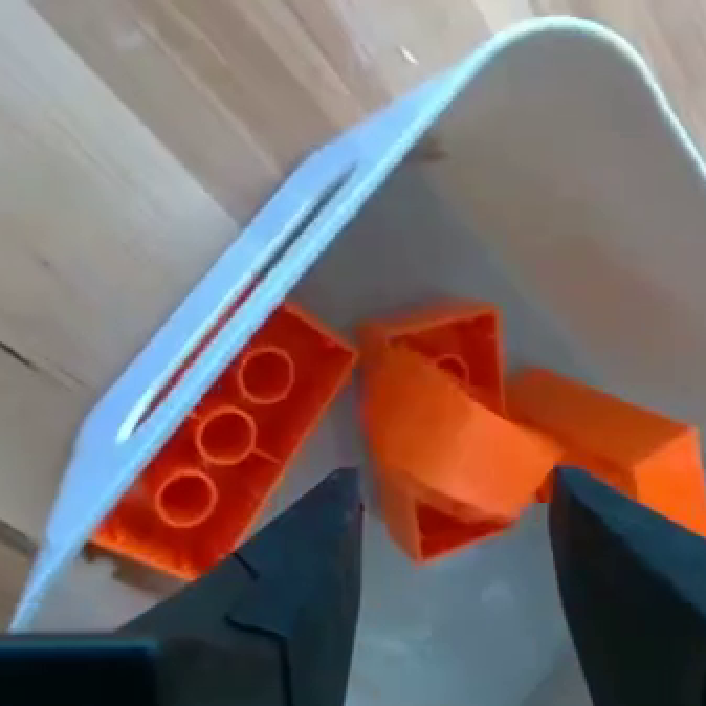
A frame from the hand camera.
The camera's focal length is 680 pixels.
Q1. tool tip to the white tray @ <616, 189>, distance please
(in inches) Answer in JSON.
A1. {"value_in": 2.9}

